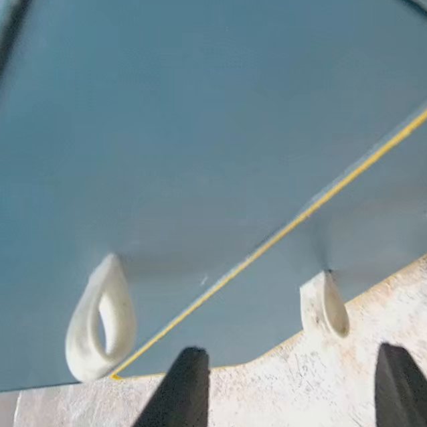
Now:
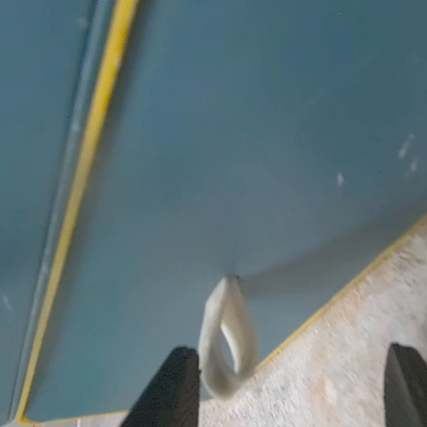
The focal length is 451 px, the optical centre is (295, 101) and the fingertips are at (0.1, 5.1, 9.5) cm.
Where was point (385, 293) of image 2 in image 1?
[412, 286]
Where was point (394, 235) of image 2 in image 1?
[425, 249]
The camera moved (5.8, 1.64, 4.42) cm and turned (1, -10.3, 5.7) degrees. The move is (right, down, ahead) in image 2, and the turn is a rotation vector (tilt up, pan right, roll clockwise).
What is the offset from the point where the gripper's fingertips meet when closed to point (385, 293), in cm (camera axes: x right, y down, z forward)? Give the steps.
Match in image 1: (412, 286)
Lens distortion: small
With the camera's turn undone = (412, 286) rotated by (-1, 10.3, -5.7) degrees = (525, 291)
Parallax in x = 525 - 385 = 140 px
Pixels from centre = 525 - 295 = 230 px
Depth = (focal length · move right - pixels from centre · move ahead) / parallax = (451 · 5.8 - 230 · 4.42) / 140 = (2615.8 - 1016.6) / 140 = 1599.2 / 140 = 11.4 cm
Right of the camera ≈ 2.3 cm
Down from the camera ≈ 4.5 cm
From the fingertips = (right, down, depth) - fingertips = (2.3, 4.5, 11.4) - (0.1, 5.1, 9.5) = (2.2, -0.6, 1.9) cm
Between the fingers? no
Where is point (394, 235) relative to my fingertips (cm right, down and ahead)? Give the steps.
Match in image 1: (425, 249)
Lens distortion: small
With the camera's turn undone = (425, 249) rotated by (-1, 10.3, -5.7) degrees = (536, 250)
Parallax in x = 536 - 394 = 142 px
Pixels from centre = 536 - 295 = 241 px
Depth = (focal length · move right - pixels from centre · move ahead) / parallax = (451 · 5.8 - 241 · 4.42) / 142 = (2615.8 - 1065.22) / 142 = 1550.58 / 142 = 10.9 cm
Right of the camera ≈ 2.4 cm
Down from the camera ≈ 3.0 cm
From the fingertips = (right, down, depth) - fingertips = (2.4, 3.0, 10.9) - (0.1, 5.1, 9.5) = (2.3, -2.1, 1.4) cm
Between the fingers? no
